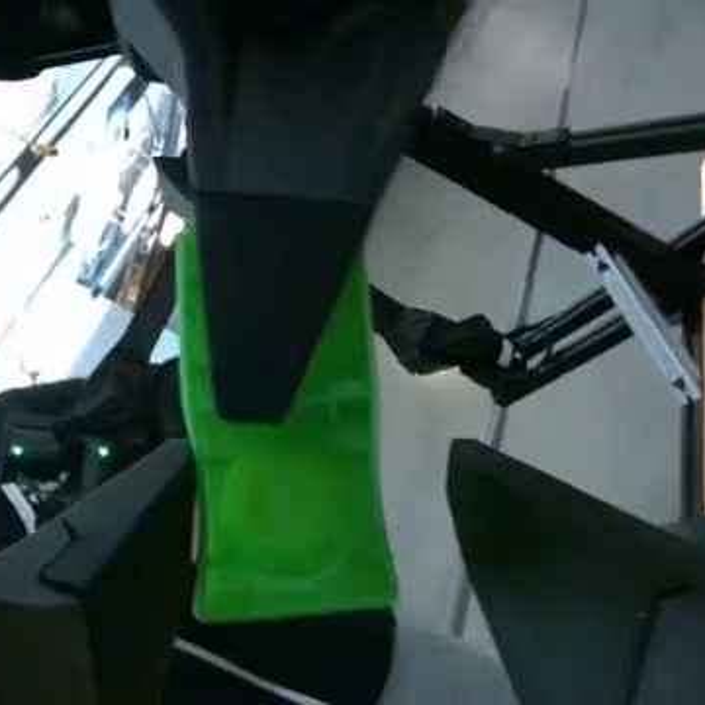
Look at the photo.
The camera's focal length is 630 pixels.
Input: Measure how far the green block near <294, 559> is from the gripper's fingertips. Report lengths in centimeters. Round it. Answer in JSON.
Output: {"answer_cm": 2}
